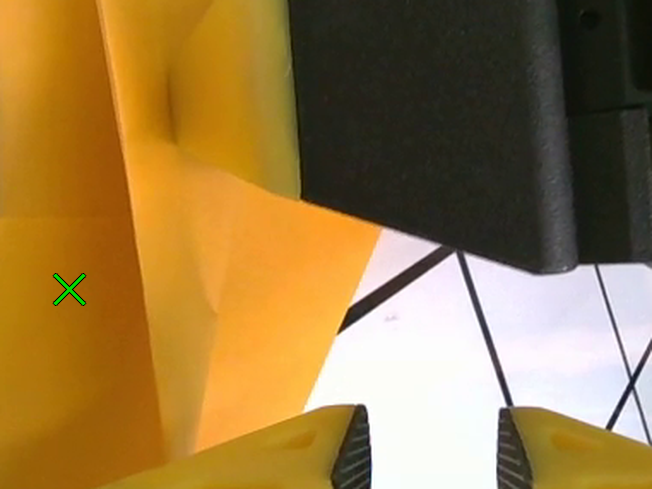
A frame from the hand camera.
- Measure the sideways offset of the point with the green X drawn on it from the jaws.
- 5.9 cm left
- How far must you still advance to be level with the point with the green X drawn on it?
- approx. 2.1 cm
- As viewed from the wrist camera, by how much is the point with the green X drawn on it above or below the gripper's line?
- 1.0 cm up
